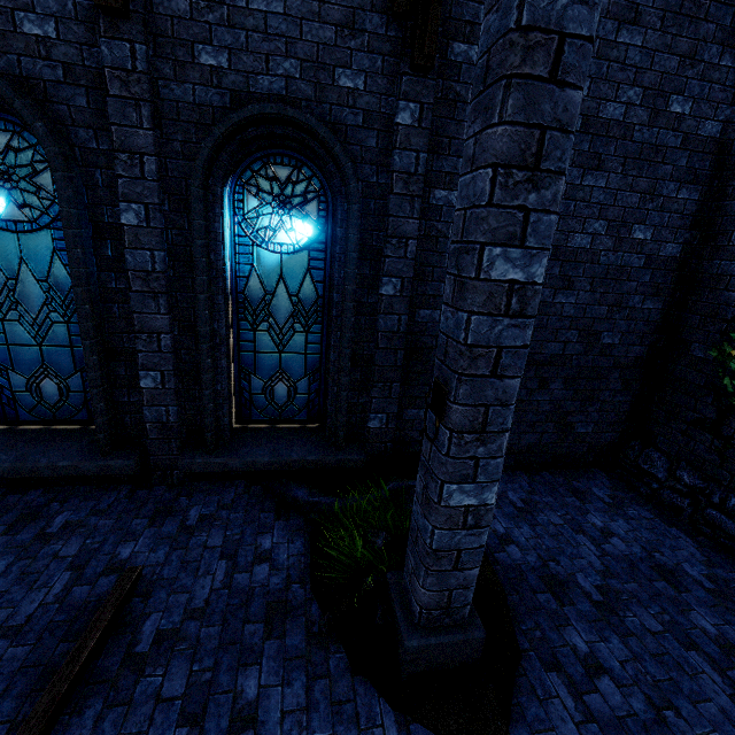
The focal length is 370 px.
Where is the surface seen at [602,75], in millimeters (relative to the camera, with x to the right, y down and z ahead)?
(2863, -3563, 4480)

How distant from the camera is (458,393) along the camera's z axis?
2.38 metres

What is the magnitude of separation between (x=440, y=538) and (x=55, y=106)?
17.9ft

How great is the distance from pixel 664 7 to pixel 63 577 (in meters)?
9.20

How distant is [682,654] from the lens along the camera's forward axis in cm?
348

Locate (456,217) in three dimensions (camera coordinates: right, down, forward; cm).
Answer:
(57, -96, 235)

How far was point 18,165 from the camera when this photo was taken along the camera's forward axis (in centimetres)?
411

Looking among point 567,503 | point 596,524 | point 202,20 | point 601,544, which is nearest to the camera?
point 202,20

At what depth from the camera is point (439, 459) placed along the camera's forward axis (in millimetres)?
2584

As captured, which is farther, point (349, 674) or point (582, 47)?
point (349, 674)

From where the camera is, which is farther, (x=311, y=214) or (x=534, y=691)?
(x=311, y=214)

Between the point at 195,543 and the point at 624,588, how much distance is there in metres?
4.89

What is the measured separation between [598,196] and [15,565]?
811 centimetres

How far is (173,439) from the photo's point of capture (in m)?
4.96

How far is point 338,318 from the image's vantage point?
4.82 meters

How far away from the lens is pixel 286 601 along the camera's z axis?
12.0ft

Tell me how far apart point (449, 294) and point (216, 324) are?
324 centimetres

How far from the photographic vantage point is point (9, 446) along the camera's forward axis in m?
4.64

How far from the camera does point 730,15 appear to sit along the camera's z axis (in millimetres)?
4516

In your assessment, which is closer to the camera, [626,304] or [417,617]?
[417,617]

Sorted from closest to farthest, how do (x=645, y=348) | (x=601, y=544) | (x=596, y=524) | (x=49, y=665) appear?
1. (x=49, y=665)
2. (x=601, y=544)
3. (x=596, y=524)
4. (x=645, y=348)

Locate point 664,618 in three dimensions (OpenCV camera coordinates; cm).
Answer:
(309, 261, 382)

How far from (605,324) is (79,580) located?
737 cm
